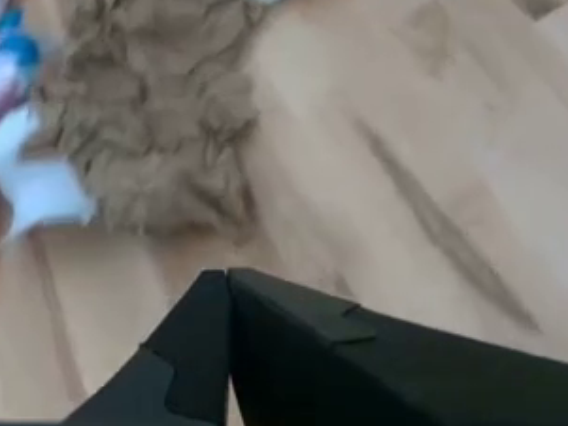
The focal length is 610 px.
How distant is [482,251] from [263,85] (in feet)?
0.362

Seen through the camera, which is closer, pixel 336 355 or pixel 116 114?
pixel 336 355

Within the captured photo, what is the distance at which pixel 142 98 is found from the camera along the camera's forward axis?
25.6 cm

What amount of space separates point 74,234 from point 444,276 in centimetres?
16.2

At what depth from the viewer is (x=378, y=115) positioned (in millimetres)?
246

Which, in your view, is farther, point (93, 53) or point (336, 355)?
point (93, 53)

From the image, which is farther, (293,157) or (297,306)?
(293,157)

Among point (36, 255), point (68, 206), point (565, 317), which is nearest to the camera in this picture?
point (565, 317)

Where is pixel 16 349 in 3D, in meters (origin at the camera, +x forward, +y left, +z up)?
(0.270, 0.125, -0.065)

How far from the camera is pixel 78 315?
26.5 cm

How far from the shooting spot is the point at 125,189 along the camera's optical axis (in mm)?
237

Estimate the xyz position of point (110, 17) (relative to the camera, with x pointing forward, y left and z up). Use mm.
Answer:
(258, 76, 86)

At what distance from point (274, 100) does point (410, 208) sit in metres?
0.073

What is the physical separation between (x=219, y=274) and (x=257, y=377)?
0.031m

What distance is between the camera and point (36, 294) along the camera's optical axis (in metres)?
0.275

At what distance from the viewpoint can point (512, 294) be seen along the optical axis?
0.711 ft

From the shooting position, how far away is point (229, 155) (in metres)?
0.250

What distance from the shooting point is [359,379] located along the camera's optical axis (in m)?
0.063

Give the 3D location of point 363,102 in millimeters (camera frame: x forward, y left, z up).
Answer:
(250, -30, 44)

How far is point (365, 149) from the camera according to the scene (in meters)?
0.245

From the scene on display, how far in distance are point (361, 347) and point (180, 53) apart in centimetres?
22.2

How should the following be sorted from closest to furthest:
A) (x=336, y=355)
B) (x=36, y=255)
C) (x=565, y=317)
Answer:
(x=336, y=355) < (x=565, y=317) < (x=36, y=255)
